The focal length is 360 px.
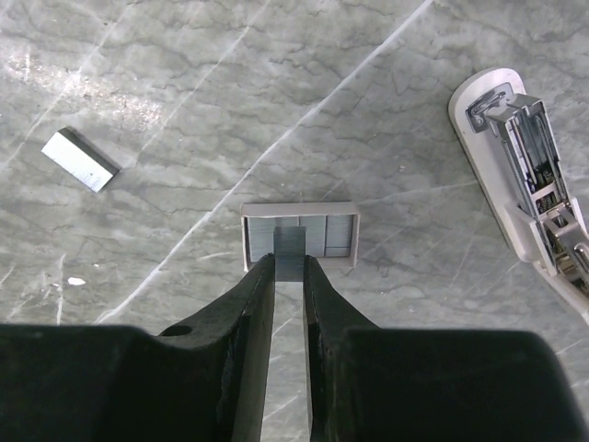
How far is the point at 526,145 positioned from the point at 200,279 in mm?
159

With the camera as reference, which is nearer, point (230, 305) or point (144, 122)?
point (230, 305)

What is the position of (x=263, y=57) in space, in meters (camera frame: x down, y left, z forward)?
(-0.063, 0.015, 0.142)

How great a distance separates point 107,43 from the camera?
5.31 inches

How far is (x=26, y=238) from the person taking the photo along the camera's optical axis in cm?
16.9

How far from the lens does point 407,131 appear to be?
0.161 metres

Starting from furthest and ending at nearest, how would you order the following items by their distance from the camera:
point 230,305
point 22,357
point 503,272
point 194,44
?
point 503,272 > point 194,44 > point 230,305 > point 22,357

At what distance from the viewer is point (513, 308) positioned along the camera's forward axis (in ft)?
0.716

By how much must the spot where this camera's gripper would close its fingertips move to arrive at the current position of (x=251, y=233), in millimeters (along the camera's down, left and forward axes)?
(-12, 17, 16)

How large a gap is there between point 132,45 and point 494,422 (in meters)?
0.156

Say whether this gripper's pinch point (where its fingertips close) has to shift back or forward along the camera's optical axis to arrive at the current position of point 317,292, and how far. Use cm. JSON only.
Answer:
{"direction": "back", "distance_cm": 4.7}

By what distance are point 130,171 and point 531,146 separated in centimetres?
16.5

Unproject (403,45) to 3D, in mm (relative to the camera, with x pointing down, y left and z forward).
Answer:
(-69, -41, 144)

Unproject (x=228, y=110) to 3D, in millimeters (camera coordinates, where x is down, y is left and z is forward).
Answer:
(-45, 30, 150)

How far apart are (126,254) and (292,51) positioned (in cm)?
12.3

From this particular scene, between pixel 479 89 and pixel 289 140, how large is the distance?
80 mm

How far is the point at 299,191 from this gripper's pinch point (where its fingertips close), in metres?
0.038

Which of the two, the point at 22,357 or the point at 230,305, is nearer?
the point at 22,357

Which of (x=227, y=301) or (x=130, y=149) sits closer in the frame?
(x=227, y=301)

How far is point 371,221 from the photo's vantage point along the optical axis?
7.12 inches

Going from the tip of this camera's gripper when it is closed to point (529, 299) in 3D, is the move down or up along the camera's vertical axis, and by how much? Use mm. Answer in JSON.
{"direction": "down", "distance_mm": 30}

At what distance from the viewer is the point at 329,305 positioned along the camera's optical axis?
0.093m

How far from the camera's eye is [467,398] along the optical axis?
3.0 cm

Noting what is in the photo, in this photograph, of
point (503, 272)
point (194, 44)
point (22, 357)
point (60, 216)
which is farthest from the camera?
point (503, 272)

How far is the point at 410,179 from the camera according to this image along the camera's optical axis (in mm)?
172

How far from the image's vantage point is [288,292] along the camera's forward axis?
0.647ft

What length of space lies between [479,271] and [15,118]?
23.3cm
